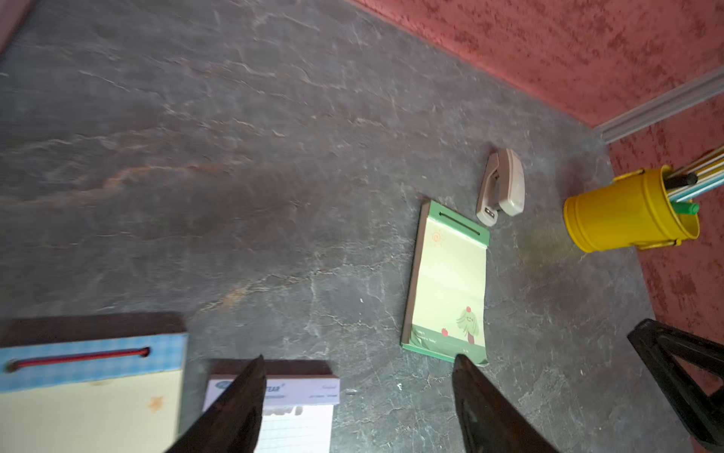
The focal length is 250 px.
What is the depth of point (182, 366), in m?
0.161
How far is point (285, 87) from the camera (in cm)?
26.0
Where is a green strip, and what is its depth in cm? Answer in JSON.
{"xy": [443, 214], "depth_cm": 28.8}
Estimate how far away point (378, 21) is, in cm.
34.6
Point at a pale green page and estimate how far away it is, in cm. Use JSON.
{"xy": [451, 282], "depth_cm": 27.2}
